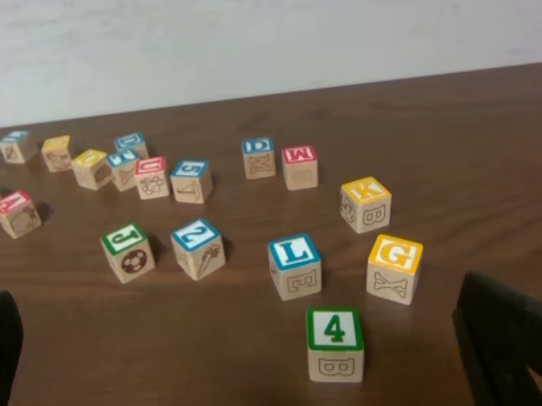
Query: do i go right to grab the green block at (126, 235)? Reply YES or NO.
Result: NO
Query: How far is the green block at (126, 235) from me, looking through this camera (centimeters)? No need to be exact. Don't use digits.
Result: thirty-four centimetres
